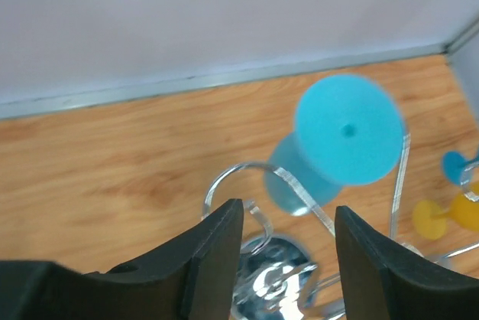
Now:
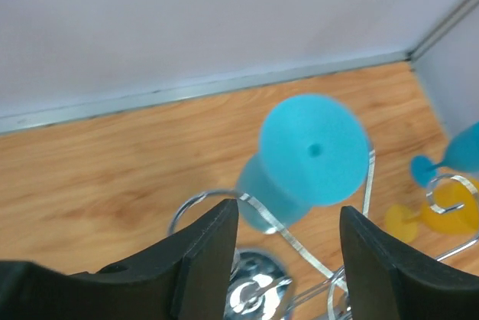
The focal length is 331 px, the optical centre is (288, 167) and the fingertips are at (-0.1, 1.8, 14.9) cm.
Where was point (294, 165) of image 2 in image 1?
[328, 144]
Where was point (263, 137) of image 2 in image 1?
[298, 116]
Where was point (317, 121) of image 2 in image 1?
[352, 101]
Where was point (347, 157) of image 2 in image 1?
[382, 139]
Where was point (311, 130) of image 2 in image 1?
[346, 110]
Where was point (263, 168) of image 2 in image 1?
[297, 146]
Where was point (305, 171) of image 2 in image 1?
[339, 151]
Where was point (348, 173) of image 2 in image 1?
[382, 155]
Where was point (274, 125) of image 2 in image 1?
[309, 103]
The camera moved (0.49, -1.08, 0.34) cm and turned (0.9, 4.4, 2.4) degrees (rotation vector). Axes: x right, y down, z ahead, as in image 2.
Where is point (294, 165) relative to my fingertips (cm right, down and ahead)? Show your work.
Same point in image 1: (328, 144)
Lens distortion: small
Corrected for the turn = (328, 144) rotated by (-0.9, -4.4, -2.4) degrees = (301, 148)
Shift in y = 148 - 165 = -17 px
Pixels from centre = 148 - 167 = -19 px
Depth = (focal length * move down - pixels from centre * move ahead) / shift = (331 * (-1.08) - (-19) * 0.34) / (-17) = (-357.48 - (-6.46)) / (-17) = -351.02 / (-17) = 20.6 cm
Right of the camera = (x - centre x) * depth / focal length = (294 - 288) * 20.6 / 331 = 0.4 cm
Down from the camera = (y - centre y) * depth / focal length = (165 - 167) * 20.6 / 331 = -0.1 cm
Offset = (right, down, depth) - fingertips = (0.4, -0.1, 20.6) - (-0.1, 1.8, 14.9) = (0.5, -1.9, 5.7) cm
Between the fingers? no
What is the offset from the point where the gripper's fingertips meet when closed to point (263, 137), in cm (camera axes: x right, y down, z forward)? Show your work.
Same point in image 1: (298, 116)
Lens distortion: small
Corrected for the turn = (298, 116) rotated by (-0.9, -4.4, -2.4) degrees = (271, 121)
Shift in y = 121 - 137 = -16 px
Pixels from centre = 121 - 167 = -46 px
Depth = (focal length * move down - pixels from centre * move ahead) / shift = (331 * (-1.08) - (-46) * 0.34) / (-16) = (-357.48 - (-15.64)) / (-16) = -341.84 / (-16) = 21.4 cm
Right of the camera = (x - centre x) * depth / focal length = (263 - 288) * 21.4 / 331 = -1.6 cm
Down from the camera = (y - centre y) * depth / focal length = (137 - 167) * 21.4 / 331 = -1.9 cm
Offset = (right, down, depth) - fingertips = (-1.6, -1.9, 21.4) - (-0.1, 1.8, 14.9) = (-1.5, -3.7, 6.5) cm
Between the fingers? no
